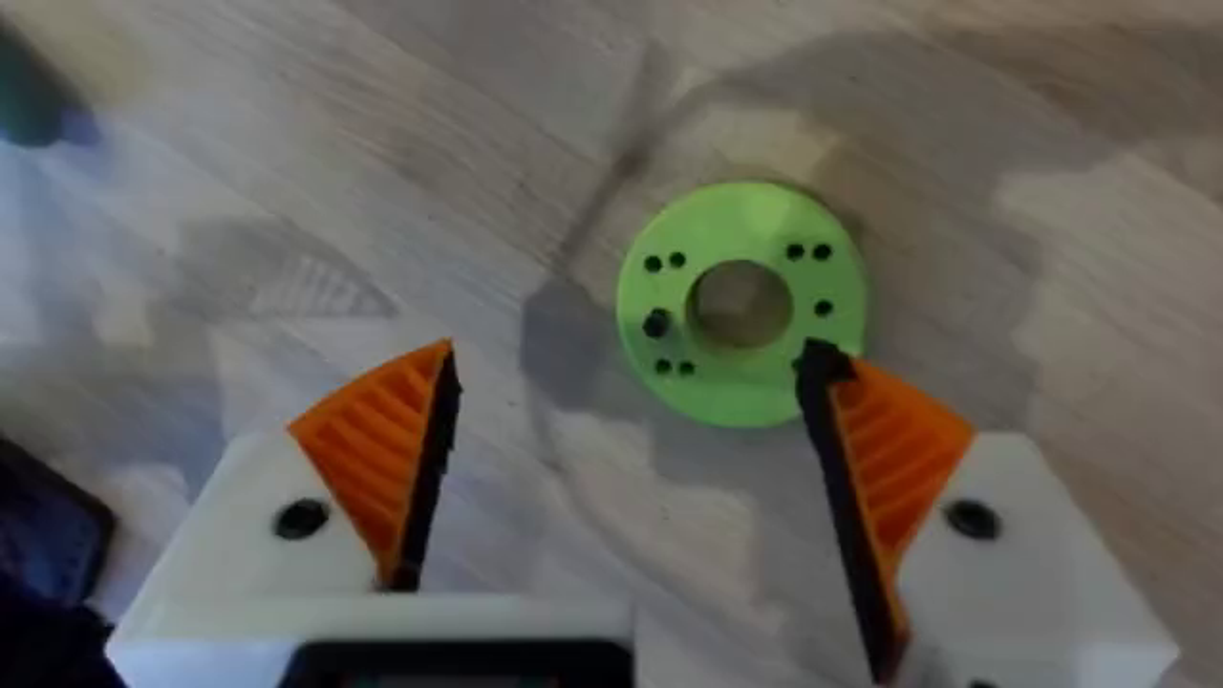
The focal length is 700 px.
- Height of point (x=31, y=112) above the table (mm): 21
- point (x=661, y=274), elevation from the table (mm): 18
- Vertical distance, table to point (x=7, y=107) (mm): 26
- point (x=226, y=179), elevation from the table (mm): 0
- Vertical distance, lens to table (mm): 257
